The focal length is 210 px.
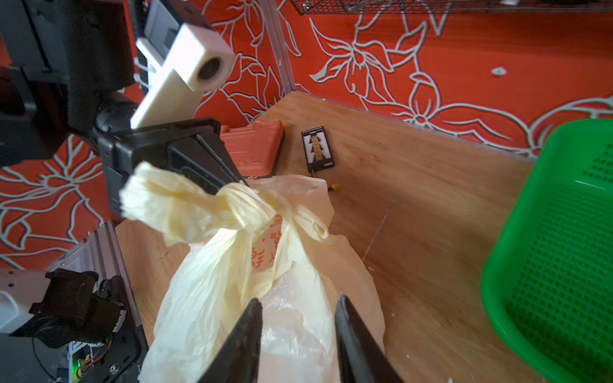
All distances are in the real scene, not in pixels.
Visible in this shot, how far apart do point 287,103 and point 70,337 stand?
0.75m

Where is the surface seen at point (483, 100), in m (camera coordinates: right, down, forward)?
(0.378, -0.166, 0.441)

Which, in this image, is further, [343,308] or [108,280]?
[108,280]

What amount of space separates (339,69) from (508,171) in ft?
1.57

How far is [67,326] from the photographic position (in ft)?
1.07

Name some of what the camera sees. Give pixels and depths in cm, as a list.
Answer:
- knot (247,205): 13.1 cm

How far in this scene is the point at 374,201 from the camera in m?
0.45

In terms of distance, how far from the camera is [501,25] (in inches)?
14.19

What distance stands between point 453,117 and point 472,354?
0.44 m

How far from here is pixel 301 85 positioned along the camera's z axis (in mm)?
828

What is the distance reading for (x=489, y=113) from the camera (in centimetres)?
44.7

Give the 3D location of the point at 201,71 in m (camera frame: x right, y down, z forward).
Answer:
(-0.072, -0.079, 0.157)

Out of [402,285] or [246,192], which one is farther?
[402,285]

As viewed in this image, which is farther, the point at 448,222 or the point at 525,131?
the point at 525,131

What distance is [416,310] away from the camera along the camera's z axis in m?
0.32

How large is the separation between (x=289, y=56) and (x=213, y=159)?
727 mm

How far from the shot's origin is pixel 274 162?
0.58 m

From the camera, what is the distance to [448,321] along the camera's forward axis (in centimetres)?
30.2
